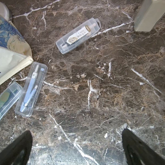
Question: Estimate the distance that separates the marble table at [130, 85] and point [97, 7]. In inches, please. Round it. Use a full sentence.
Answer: From the marble table at [130, 85] to point [97, 7] it is 10 inches.

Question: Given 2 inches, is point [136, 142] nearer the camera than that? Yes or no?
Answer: No.

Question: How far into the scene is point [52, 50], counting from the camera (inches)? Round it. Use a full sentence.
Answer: Point [52, 50] lies at roughly 11 inches from the camera.

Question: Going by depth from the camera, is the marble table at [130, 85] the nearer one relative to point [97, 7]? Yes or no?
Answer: Yes.

